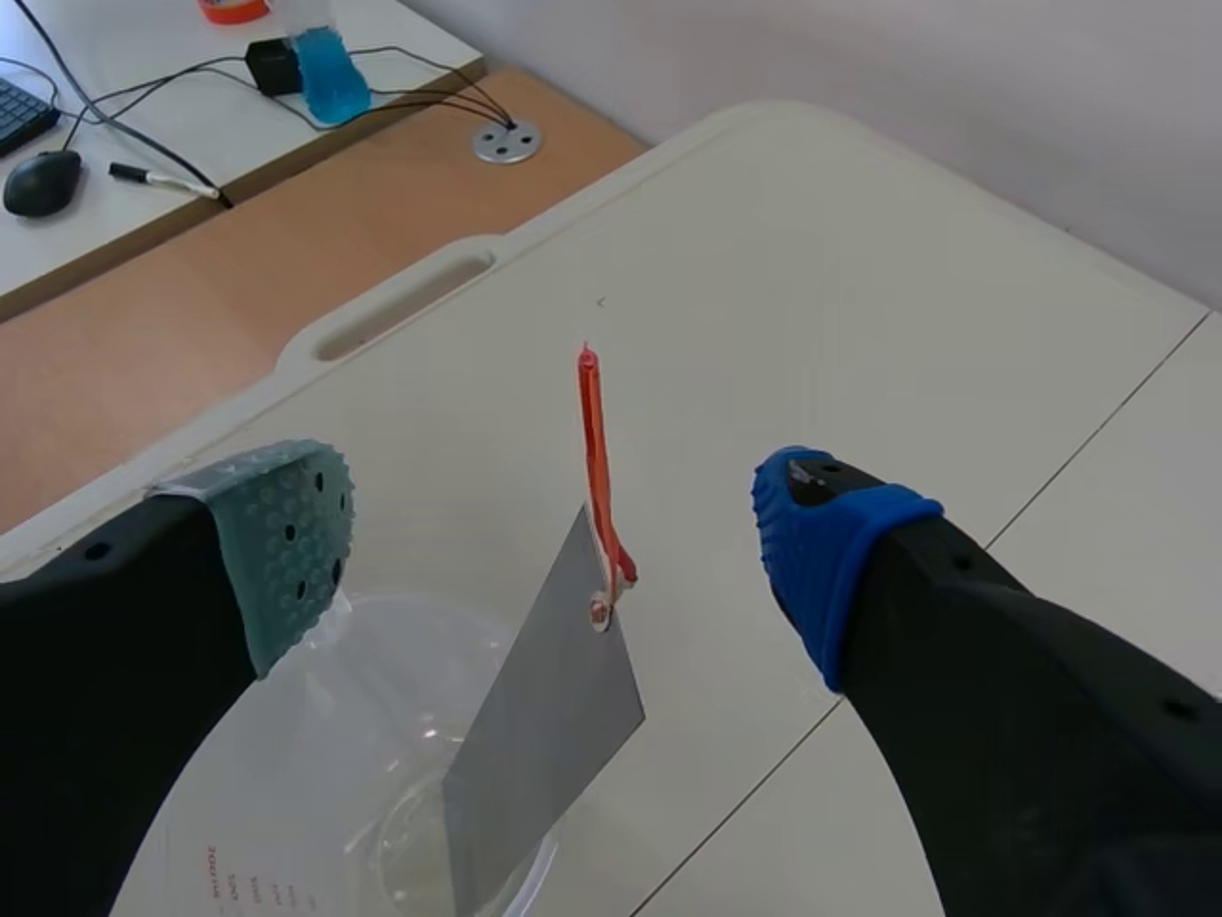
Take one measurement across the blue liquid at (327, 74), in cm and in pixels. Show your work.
True size ≈ 5.5 cm
Edge pixels: (304, 86), (351, 63)
Size in the image = √((351 − 304)² + (86 − 63)²) = 52 px
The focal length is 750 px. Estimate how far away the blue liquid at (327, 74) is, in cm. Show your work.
Depth = focal length × true size ÷ size in the image = 750 × 5.5 ÷ 52 = 79.3 cm
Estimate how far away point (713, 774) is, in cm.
24.5
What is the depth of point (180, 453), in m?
0.315
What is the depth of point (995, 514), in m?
0.291
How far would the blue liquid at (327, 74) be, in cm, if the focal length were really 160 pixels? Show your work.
Depth = focal length × true size ÷ size in the image = 160 × 5.5 ÷ 52 = 16.9 cm
